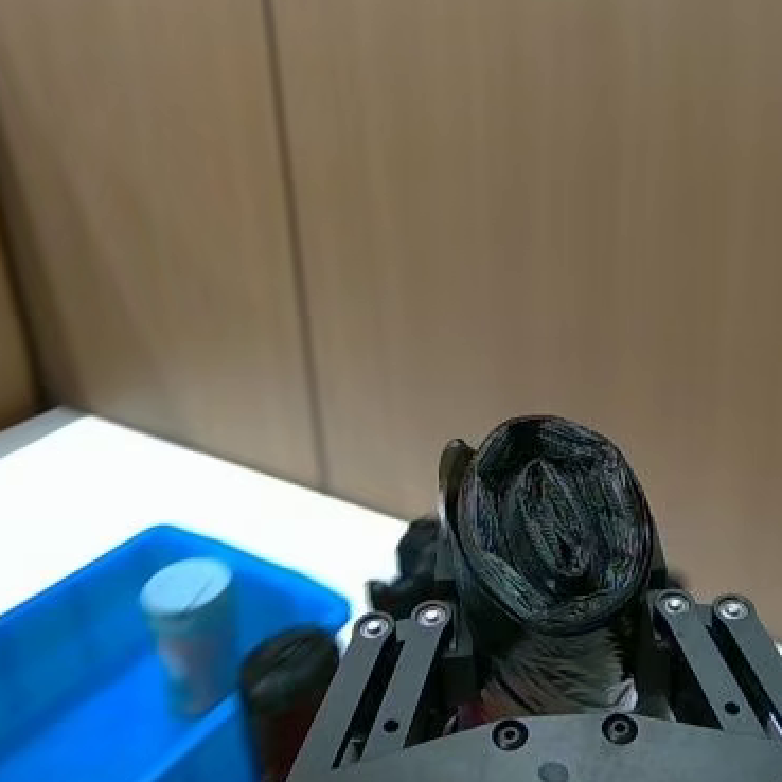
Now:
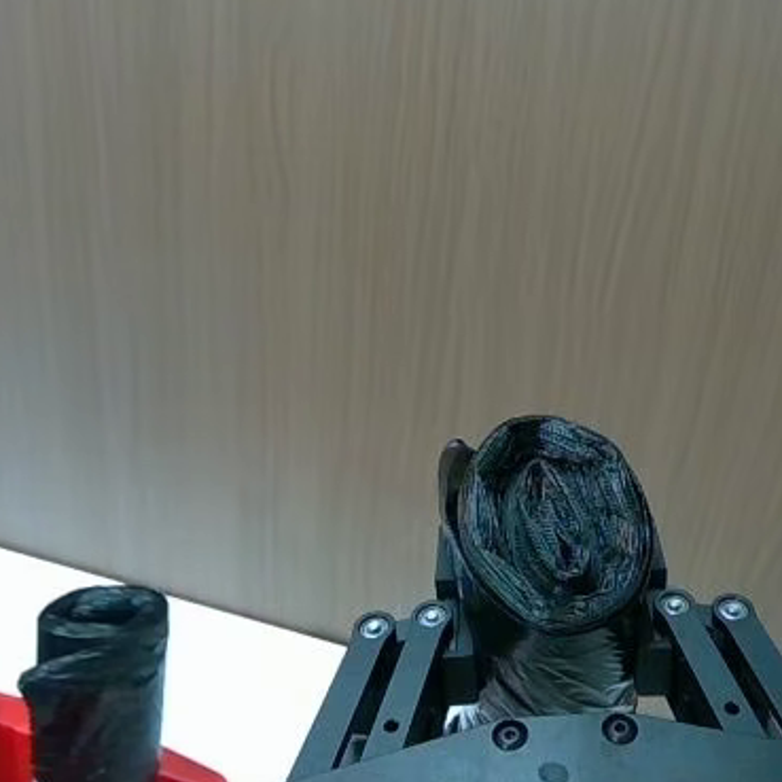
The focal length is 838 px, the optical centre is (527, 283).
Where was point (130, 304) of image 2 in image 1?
[564, 313]
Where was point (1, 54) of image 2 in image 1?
[454, 99]
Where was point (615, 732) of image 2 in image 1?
on the gripper
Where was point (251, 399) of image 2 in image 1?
[680, 399]
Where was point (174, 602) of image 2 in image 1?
hidden
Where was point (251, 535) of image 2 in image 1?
[675, 530]
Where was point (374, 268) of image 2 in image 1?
out of view
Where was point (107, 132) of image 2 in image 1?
[547, 158]
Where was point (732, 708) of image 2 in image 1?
on the gripper
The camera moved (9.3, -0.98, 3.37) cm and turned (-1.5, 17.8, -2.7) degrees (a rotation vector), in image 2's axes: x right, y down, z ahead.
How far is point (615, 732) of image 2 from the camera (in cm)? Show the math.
In image 1: it moves with the camera, so can't triangulate
Estimated depth: about 11.3 cm
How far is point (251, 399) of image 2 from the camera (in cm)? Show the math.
In image 1: (680, 399)
Lens distortion: small
Without the rotation = (680, 399) rotated by (1.5, -17.8, 2.7) degrees = (412, 377)
Disparity in x = 412 - 251 = 161 px
Pixels from centre = 412 - 527 = -115 px
Depth = (focal length * move right - pixels from centre * move ahead) / disparity = (838 * 9.3 - (-115) * 3.37) / 161 = (7793.4 - (-387.55)) / 161 = 8180.95 / 161 = 50.8 cm
